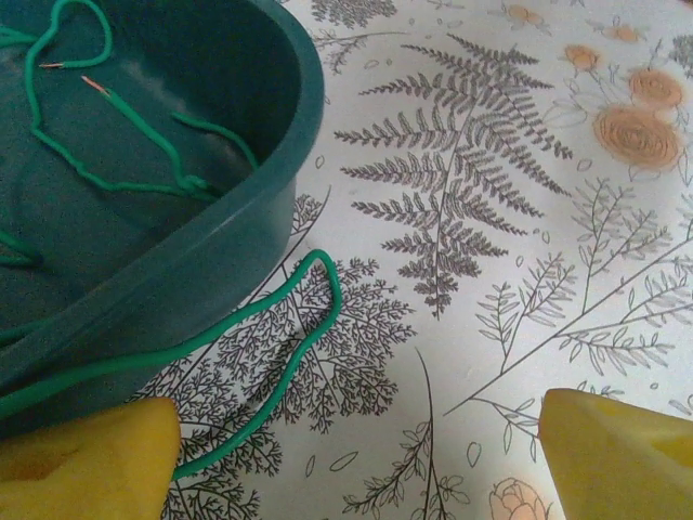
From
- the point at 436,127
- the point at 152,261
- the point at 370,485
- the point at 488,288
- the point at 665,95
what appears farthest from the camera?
the point at 665,95

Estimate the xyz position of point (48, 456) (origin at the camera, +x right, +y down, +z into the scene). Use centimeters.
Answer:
(-5.3, 3.4, 7.3)

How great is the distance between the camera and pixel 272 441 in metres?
0.123

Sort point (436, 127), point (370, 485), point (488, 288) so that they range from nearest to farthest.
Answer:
point (370, 485) → point (488, 288) → point (436, 127)

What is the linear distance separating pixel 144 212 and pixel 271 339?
0.067 meters

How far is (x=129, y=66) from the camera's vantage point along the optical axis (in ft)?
0.560

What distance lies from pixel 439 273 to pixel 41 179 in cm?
15.2

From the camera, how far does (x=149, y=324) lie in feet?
0.309

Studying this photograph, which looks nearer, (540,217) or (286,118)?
(286,118)

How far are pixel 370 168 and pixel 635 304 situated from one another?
0.112 m

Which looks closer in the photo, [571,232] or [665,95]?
[571,232]

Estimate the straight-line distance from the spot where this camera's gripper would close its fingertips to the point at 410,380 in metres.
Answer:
0.044

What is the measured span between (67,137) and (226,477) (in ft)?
0.464

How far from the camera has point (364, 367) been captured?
0.135 meters

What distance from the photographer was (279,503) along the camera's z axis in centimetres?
11.6

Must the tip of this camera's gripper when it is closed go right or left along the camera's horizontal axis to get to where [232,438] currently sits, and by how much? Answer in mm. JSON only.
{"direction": "left", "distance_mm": 36}

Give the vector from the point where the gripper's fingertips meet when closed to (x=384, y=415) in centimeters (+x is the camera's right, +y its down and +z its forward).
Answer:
(0.9, 1.3, 3.5)

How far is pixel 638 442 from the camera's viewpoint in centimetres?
6.8

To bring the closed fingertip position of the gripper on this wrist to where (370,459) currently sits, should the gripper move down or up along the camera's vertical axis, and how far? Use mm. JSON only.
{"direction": "down", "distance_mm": 24}

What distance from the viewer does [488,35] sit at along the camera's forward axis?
225mm

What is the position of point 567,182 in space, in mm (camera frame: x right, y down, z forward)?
(93, -33, 179)

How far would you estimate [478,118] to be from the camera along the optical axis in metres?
0.193

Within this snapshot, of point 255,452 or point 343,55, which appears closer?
point 255,452

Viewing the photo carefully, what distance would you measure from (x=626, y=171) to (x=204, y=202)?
179mm

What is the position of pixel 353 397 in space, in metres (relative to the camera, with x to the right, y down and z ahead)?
(0.001, 0.042, 0.131)

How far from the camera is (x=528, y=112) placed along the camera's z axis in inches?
7.79

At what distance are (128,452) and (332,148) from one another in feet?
0.444
